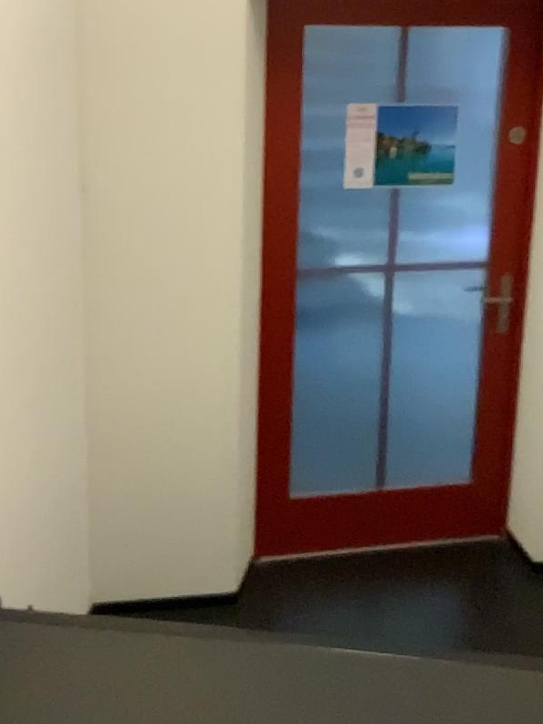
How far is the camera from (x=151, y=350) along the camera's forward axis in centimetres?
478

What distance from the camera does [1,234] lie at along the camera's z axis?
3866 mm

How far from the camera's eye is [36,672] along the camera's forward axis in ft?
9.30

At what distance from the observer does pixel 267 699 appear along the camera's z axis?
275 centimetres

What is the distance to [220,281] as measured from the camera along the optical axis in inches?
189

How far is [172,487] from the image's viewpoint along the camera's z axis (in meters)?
4.97
